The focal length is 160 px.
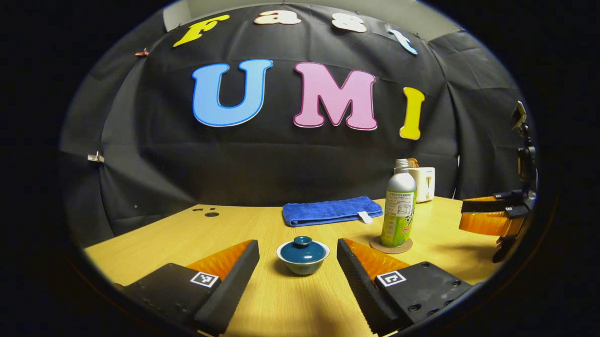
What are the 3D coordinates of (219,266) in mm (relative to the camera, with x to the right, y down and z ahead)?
(-57, 79, 84)

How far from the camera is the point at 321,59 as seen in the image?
600 millimetres

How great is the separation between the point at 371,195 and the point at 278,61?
834 millimetres

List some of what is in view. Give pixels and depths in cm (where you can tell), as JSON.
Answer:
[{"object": "dark teal lid", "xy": [302, 249], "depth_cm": 20.9}, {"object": "wooden table", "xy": [288, 306]}]

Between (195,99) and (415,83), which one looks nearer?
(195,99)

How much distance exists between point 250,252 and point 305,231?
316mm

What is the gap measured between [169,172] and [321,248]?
2.271 ft

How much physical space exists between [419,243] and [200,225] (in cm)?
57.5

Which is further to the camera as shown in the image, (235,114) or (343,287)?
(235,114)

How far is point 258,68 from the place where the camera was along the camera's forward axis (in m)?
0.546

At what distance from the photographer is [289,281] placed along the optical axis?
0.186 metres

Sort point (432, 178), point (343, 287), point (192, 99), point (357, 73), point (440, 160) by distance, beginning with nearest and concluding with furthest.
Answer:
point (343, 287)
point (192, 99)
point (432, 178)
point (357, 73)
point (440, 160)

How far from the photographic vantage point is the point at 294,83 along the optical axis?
595mm

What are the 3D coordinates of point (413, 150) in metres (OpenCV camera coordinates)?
(0.619, -0.115, 0.727)

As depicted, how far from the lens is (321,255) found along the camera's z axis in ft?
0.655

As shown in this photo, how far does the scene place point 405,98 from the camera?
67.2 cm

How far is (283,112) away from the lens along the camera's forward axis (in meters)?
0.607

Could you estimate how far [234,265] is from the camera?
0.089m
